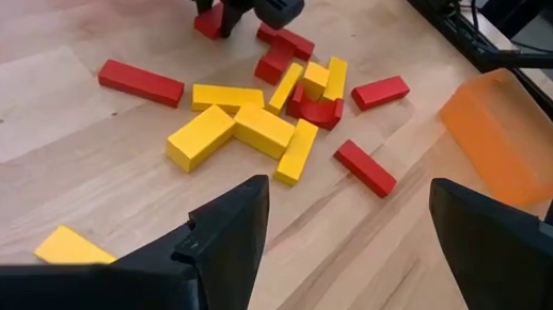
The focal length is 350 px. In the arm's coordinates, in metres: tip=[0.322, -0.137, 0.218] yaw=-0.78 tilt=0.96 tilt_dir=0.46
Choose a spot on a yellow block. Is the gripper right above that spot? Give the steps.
Yellow block: pixel (203, 135)
Where the gripper would land: (217, 287)
Error right in the picture ≈ -0.034 m
Error up in the picture ≈ 0.127 m
Picture right, in the arm's axes = (cos(yaw), sin(yaw)) = (cos(-0.78), sin(-0.78)) = (0.711, -0.703)
Picture up, in the arm's axes = (-sin(yaw), cos(yaw)) = (0.703, 0.711)
Move = error right · picture right + error up · picture up = -0.034 · (0.711, -0.703) + 0.127 · (0.703, 0.711) = (0.065, 0.114) m
New position = tip + move = (0.322, -0.137) + (0.065, 0.114) = (0.387, -0.023) m
Length of the move = √(0.065² + 0.114²) = 0.131 m
Lined up (within 0.02 m)? 0.131 ≥ 0.02, so no
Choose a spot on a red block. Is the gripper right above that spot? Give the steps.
Red block: pixel (127, 79)
Where the gripper would land: (217, 287)
Error right in the picture ≈ -0.114 m
Error up in the picture ≈ 0.182 m
Picture right, in the arm's axes = (cos(yaw), sin(yaw)) = (cos(-0.78), sin(-0.78)) = (0.711, -0.703)
Picture up, in the arm's axes = (-sin(yaw), cos(yaw)) = (0.703, 0.711)
Move = error right · picture right + error up · picture up = -0.114 · (0.711, -0.703) + 0.182 · (0.703, 0.711) = (0.047, 0.210) m
New position = tip + move = (0.322, -0.137) + (0.047, 0.210) = (0.369, 0.073) m
Length of the move = √(0.047² + 0.210²) = 0.215 m
Lined up (within 0.02 m)? 0.215 ≥ 0.02, so no
